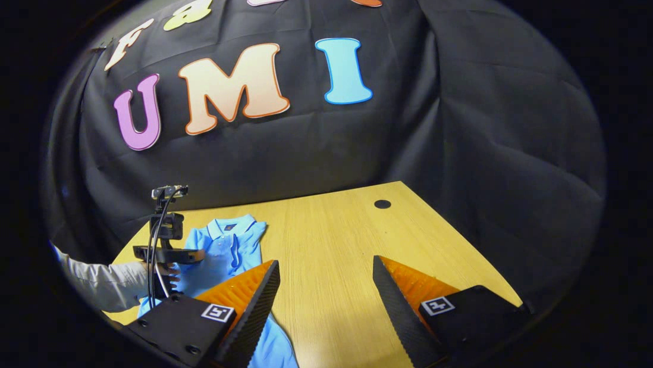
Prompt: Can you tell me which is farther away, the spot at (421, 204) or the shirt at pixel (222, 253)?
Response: the spot at (421, 204)

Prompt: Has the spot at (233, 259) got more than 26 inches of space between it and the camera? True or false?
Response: false

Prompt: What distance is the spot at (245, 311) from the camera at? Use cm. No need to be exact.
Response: 7 centimeters

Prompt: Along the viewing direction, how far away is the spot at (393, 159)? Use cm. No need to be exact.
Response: 72 centimeters

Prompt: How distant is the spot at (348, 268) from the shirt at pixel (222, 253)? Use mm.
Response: 319 millimeters

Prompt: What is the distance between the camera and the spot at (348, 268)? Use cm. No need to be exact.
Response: 36 centimeters

